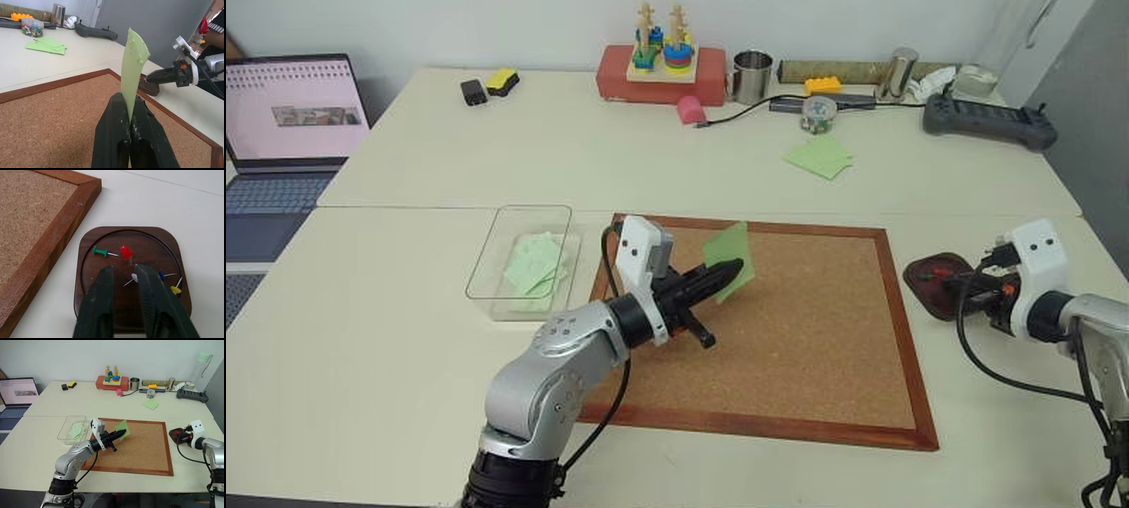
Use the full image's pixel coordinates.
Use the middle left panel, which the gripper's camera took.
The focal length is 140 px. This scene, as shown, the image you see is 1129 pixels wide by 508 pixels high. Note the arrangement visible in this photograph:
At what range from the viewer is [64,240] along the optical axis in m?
0.128

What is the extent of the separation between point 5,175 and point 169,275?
20.6 cm

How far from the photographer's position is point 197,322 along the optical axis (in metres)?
0.109

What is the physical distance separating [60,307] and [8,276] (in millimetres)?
48

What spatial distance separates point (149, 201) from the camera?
162 millimetres

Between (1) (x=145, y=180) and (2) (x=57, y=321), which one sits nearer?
(2) (x=57, y=321)

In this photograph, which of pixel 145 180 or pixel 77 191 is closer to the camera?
pixel 77 191

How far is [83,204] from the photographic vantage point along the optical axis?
0.139 m

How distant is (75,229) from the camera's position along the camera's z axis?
0.140 metres

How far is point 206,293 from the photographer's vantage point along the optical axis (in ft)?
0.392

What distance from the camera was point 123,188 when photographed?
0.168 m

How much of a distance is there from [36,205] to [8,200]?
0.032 m

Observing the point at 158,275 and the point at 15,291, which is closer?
the point at 158,275

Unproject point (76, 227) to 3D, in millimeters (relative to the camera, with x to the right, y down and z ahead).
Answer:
(-35, -27, 140)

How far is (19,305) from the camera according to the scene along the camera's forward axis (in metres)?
0.101

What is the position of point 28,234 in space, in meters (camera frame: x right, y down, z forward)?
(-0.076, -0.018, 0.126)
